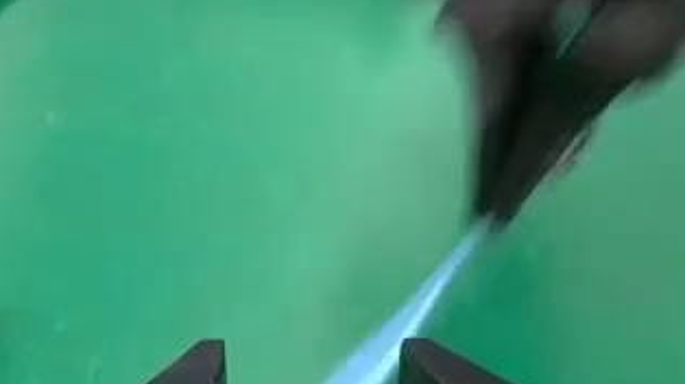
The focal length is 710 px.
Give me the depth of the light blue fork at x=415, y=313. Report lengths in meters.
~0.277 m.

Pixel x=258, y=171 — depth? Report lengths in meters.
~0.341 m.

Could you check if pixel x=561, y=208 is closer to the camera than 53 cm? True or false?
True.

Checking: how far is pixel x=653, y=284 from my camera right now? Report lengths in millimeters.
~288 mm.

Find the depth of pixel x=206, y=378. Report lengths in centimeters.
~8.7 cm.

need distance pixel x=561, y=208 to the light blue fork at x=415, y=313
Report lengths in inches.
~3.5 in.

